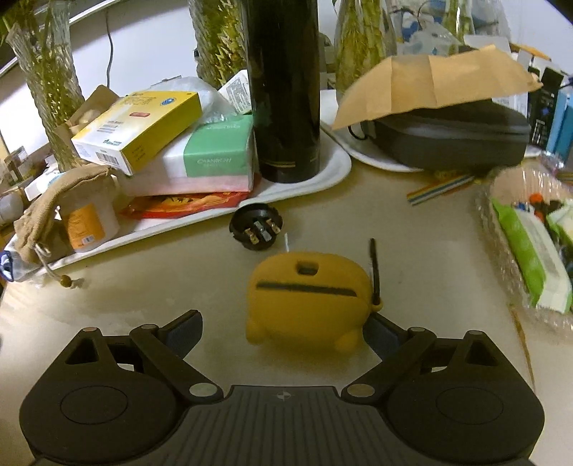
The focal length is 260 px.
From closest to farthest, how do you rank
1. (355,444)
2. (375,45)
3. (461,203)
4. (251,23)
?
1. (355,444)
2. (251,23)
3. (461,203)
4. (375,45)

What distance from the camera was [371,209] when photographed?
22.7 centimetres

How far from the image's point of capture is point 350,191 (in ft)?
0.808

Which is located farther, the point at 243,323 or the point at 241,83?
the point at 241,83

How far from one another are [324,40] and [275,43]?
0.515m

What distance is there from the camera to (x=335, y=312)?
12.4cm

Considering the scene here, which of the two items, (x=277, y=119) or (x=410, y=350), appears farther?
(x=277, y=119)

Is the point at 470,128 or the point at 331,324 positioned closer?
the point at 331,324

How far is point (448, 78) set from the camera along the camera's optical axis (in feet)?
0.570

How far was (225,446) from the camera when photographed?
0.037m

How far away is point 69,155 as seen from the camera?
28.0 centimetres

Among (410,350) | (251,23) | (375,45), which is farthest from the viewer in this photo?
(375,45)

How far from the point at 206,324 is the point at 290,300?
0.232 ft

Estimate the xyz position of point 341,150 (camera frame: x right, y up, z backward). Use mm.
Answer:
(61, 104, -265)

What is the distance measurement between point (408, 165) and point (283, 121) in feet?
0.422

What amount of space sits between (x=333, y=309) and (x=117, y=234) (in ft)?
0.668

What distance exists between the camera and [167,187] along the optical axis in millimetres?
228

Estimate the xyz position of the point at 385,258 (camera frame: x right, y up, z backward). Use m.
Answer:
(0.076, -0.007, -0.190)

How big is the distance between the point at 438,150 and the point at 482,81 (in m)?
0.083

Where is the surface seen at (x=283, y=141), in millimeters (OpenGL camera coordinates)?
(0, 96, -227)

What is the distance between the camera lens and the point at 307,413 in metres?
0.046

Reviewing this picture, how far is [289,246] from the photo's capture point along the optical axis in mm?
206

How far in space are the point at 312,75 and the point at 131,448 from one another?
0.244 m
